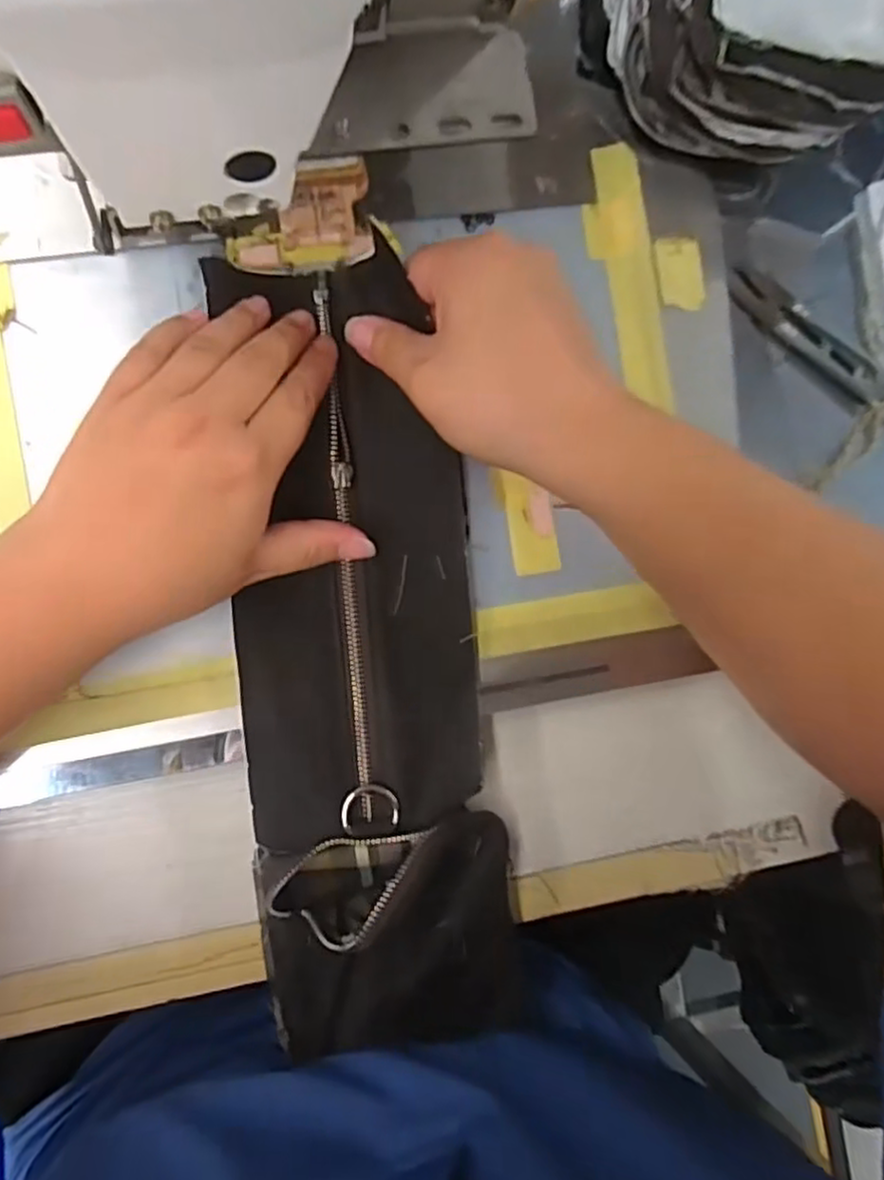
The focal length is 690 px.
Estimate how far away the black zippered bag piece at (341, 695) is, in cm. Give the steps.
Edges: (315, 268), (409, 1043)
Physical size ≈ 38.3 cm
Apparent size = sqrt((409 - 315)^2 + (1043 - 268)^2) = 781 px
Depth = focal length * physical size / apparent size = 690 * 38.3 / 781 = 33.8 cm
